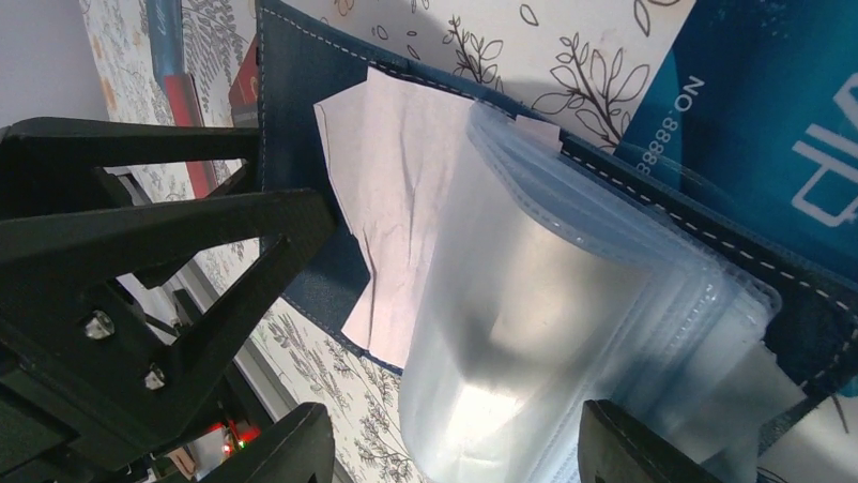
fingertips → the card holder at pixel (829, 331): 6.5 cm.
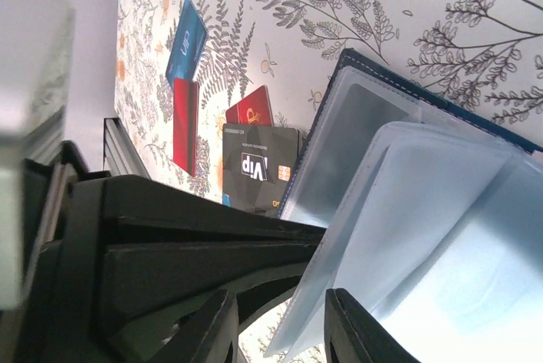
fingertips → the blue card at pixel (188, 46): 26.1 cm.
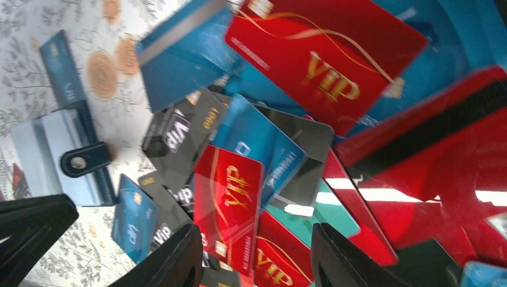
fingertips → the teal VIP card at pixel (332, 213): 5.5 cm.
